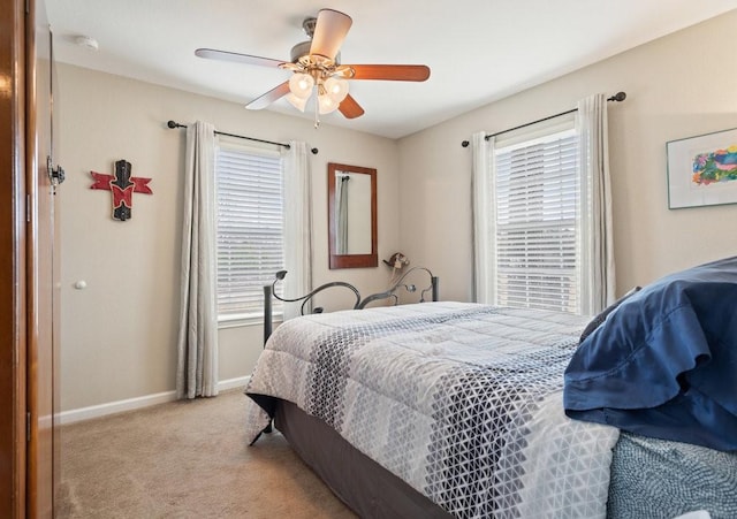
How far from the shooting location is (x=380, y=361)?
1568mm

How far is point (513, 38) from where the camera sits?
2.58 m

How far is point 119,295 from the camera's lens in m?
3.02

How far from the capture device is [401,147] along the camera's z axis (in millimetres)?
4715

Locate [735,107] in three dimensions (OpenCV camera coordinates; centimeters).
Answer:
(217, -90, 229)

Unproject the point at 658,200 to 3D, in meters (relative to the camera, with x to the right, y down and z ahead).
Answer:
(1.95, -0.40, 2.61)

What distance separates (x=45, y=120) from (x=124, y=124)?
214cm

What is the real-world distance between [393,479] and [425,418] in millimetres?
345

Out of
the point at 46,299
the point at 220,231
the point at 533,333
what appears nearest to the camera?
the point at 46,299

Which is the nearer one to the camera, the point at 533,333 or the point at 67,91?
the point at 533,333

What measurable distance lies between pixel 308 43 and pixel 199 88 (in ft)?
4.92

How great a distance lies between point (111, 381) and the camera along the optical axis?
2980mm

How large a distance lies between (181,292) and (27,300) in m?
2.45

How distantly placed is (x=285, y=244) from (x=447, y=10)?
242 cm

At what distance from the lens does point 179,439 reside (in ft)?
8.18

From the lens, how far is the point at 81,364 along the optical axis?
286 cm

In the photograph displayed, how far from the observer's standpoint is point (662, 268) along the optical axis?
2.60m

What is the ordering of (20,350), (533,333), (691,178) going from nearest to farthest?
(20,350) < (533,333) < (691,178)

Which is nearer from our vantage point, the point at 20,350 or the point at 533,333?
the point at 20,350

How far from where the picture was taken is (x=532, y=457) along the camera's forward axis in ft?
3.30

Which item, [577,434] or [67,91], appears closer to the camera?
[577,434]

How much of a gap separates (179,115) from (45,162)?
2395 millimetres

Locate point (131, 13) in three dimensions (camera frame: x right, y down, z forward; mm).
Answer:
(-1387, -1444, 2264)
